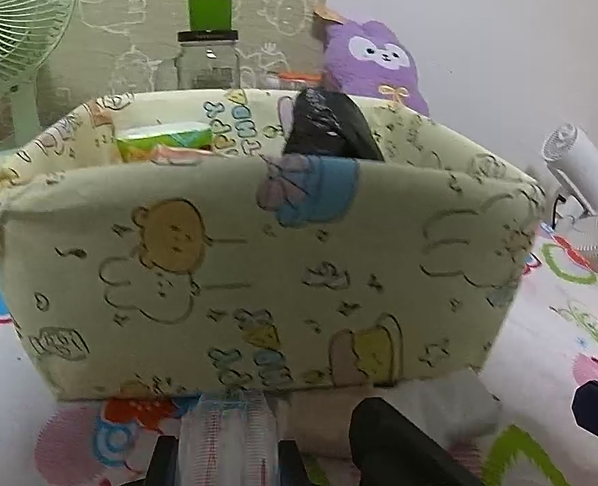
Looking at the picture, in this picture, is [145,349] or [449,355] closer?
[145,349]

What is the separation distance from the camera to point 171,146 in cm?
21.7

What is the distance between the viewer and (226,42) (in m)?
0.46

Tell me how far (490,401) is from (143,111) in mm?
233

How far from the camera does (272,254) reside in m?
0.13

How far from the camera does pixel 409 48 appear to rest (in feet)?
2.08

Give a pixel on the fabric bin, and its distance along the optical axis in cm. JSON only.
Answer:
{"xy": [260, 267], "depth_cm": 12.6}

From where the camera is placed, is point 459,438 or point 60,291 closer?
point 60,291

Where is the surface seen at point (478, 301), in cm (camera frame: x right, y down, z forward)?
(7.2, 1.9, 15.5)

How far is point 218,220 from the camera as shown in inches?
4.52

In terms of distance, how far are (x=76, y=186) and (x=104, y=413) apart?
0.319ft

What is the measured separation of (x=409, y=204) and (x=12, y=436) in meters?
0.17

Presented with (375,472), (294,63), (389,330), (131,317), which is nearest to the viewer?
(375,472)

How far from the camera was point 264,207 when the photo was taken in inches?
4.58

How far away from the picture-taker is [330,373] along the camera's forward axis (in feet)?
0.52

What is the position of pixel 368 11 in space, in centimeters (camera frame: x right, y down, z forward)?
(12.4, -37.3, 59.5)

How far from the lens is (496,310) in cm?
16.0
